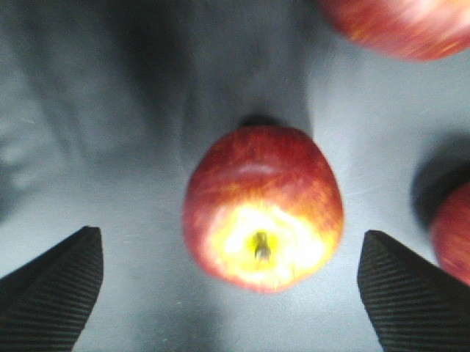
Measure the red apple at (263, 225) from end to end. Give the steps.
Real span ≈ 7.3 cm
Edge pixels: (263, 126), (263, 292)
Span in the image = 292 − 126 = 166 px
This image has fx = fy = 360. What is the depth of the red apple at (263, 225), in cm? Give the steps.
Distance from the camera = focal length × real span ÷ span in the image = 360 × 7.3 ÷ 166 = 15.8 cm
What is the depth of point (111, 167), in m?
0.232
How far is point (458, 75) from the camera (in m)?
0.204
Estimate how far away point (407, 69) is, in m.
0.204
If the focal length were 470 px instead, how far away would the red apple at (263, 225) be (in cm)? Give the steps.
Distance from the camera = focal length × real span ÷ span in the image = 470 × 7.3 ÷ 166 = 20.7 cm
